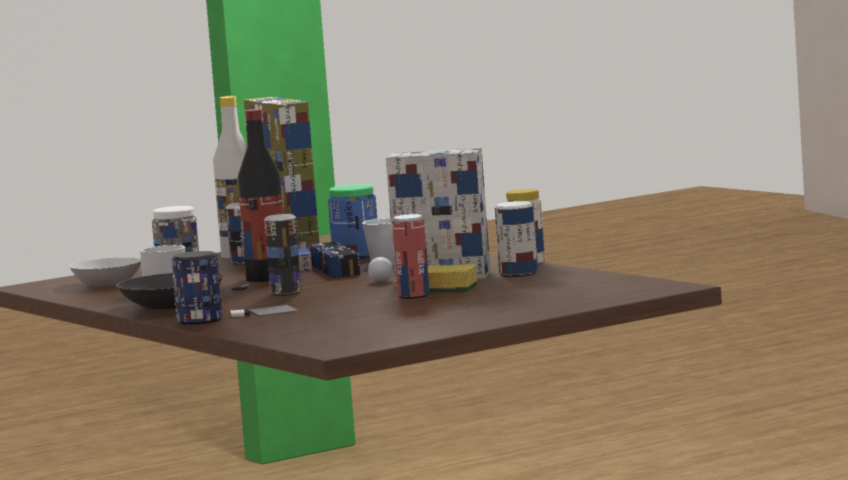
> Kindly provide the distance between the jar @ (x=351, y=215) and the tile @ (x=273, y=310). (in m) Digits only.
0.6
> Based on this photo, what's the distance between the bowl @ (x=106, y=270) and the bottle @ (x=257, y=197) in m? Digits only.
0.3
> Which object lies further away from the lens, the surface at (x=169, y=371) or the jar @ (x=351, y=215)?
surface at (x=169, y=371)
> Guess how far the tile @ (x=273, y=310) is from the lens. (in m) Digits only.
4.4
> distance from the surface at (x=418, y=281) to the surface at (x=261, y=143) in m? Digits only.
0.5
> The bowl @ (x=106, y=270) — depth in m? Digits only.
4.8
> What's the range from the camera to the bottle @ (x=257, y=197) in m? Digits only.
4.7
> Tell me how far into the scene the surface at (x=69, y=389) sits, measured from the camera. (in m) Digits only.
7.5
